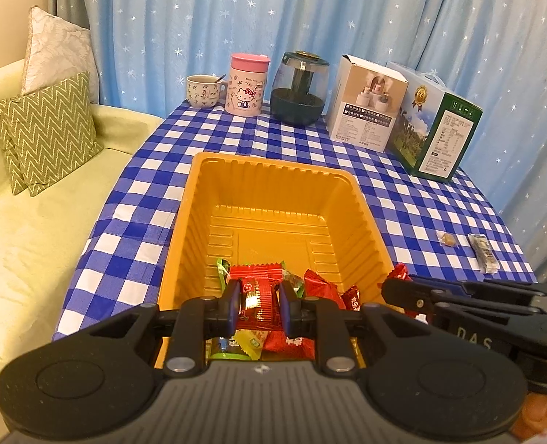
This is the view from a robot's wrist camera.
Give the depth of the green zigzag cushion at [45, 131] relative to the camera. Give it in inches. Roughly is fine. Its depth is about 27 inches.
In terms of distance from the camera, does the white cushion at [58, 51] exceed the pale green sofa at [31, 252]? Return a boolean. true
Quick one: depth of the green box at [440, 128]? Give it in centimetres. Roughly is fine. 45 centimetres from the camera.
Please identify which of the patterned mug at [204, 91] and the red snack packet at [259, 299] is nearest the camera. Going with the red snack packet.
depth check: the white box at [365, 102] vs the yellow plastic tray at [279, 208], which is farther The white box is more distant.
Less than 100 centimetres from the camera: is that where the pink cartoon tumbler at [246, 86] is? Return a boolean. true
